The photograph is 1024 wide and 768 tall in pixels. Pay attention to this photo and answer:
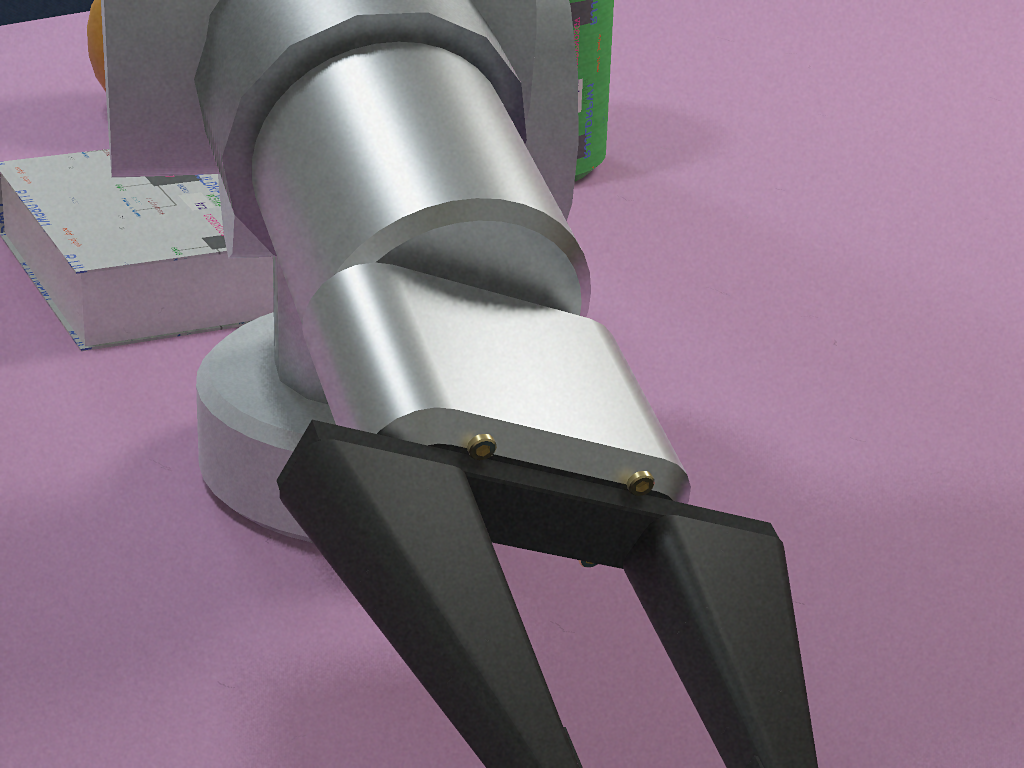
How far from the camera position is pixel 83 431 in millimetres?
690

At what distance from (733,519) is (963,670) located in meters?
0.206

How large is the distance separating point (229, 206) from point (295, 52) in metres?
0.173

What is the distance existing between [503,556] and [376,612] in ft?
0.955

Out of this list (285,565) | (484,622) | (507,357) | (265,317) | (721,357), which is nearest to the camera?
(484,622)

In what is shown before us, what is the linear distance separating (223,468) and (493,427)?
0.280m

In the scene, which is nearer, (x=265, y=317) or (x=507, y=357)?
(x=507, y=357)

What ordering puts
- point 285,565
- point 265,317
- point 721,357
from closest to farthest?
point 285,565
point 265,317
point 721,357

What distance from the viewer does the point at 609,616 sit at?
1.961 feet

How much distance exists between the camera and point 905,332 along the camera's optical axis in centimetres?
78.3

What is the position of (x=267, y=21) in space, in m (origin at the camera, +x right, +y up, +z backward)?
(-0.051, 0.076, -0.448)

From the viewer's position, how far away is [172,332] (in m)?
0.760

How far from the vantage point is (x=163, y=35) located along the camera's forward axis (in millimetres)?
466

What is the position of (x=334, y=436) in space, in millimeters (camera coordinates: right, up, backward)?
(-29, -9, -351)

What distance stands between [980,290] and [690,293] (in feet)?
0.369

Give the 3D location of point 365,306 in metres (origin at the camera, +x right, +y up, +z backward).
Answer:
(-0.026, 0.014, -0.385)

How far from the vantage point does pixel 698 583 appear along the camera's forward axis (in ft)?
1.222

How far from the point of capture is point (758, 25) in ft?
3.770

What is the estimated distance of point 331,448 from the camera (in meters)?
0.347

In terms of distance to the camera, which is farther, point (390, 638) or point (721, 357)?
point (721, 357)

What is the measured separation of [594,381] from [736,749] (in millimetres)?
80

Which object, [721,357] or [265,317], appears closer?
[265,317]

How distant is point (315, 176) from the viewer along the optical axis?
16.56 inches
